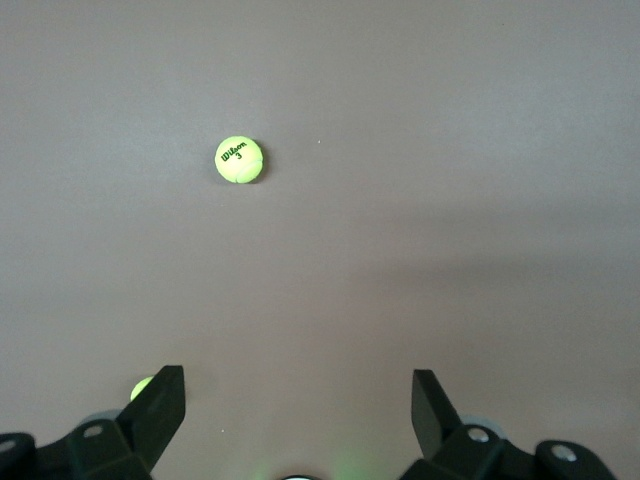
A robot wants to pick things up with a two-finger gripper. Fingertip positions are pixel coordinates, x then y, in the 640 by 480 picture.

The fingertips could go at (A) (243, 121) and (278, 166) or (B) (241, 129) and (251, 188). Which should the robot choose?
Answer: B

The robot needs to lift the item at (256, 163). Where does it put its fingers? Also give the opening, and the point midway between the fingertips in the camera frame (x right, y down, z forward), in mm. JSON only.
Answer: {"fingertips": [[236, 188], [245, 131]], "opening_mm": 86, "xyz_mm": [-123, -126, 579]}

